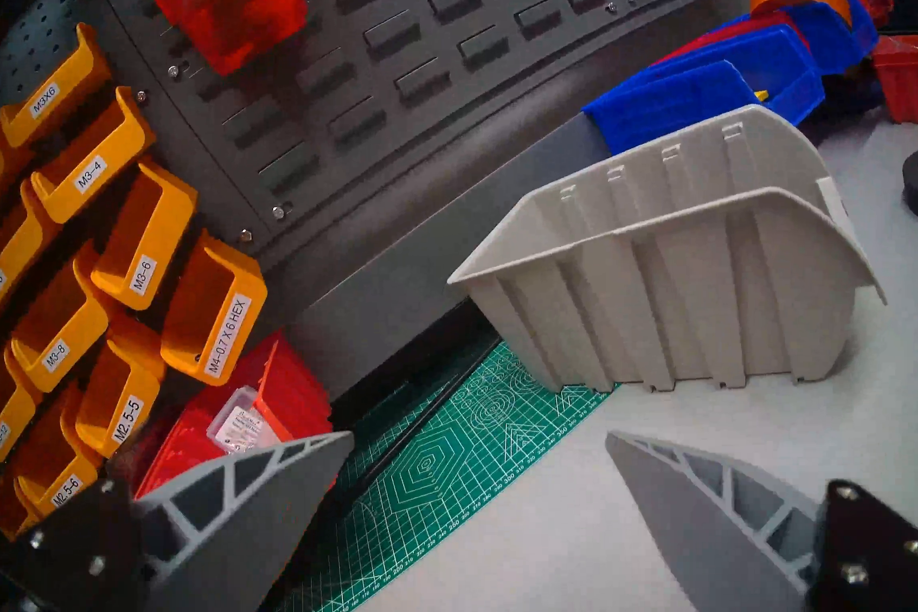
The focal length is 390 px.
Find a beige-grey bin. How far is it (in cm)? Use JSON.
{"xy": [697, 254], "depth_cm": 17.7}
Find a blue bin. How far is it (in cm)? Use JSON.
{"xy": [715, 80], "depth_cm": 24.1}
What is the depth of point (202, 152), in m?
0.294
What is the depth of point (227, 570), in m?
0.061
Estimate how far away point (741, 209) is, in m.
0.151
